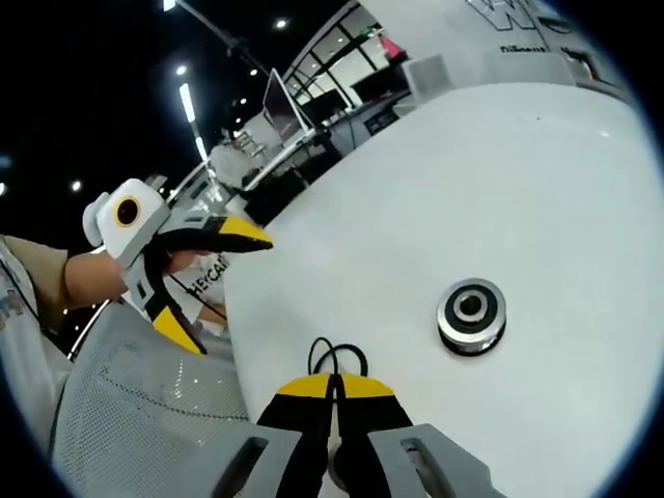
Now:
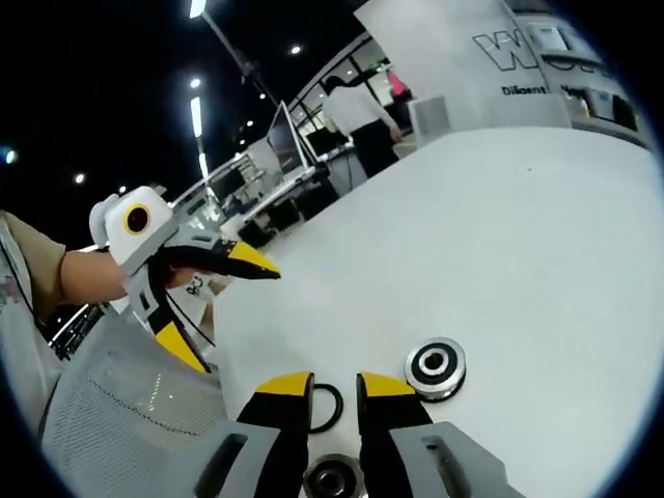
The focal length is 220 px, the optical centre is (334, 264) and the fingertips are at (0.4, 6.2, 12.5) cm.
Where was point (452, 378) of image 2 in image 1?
[492, 326]
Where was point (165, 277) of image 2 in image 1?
[163, 264]
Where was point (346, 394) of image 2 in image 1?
[369, 355]
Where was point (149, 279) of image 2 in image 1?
[145, 268]
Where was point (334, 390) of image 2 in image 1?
[357, 350]
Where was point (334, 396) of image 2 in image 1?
[358, 357]
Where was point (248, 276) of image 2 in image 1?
[241, 249]
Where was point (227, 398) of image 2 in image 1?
[240, 373]
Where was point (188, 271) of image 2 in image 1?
[185, 254]
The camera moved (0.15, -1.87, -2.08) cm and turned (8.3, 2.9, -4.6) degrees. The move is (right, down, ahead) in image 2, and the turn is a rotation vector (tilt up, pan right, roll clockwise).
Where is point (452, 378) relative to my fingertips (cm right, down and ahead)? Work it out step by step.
In image 1: (492, 326)
Lens distortion: too large to triangulate
Depth by eye ≈ 10.7 cm
Right of the camera ≈ 7.2 cm
Down from the camera ≈ 6.9 cm
From the fingertips = (right, down, depth) − fingertips = (7.2, 6.9, 10.7) − (0.4, 6.2, 12.5) = (6.8, 0.7, -1.8) cm
Between the fingers? no
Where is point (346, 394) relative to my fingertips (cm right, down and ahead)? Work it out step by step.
In image 1: (369, 355)
Lens distortion: too large to triangulate
Depth by eye ≈ 15.1 cm
Right of the camera ≈ 0.9 cm
Down from the camera ≈ 10.2 cm
From the fingertips = (right, down, depth) − fingertips = (0.9, 10.2, 15.1) − (0.4, 6.2, 12.5) = (0.5, 4.0, 2.6) cm
Between the fingers? no
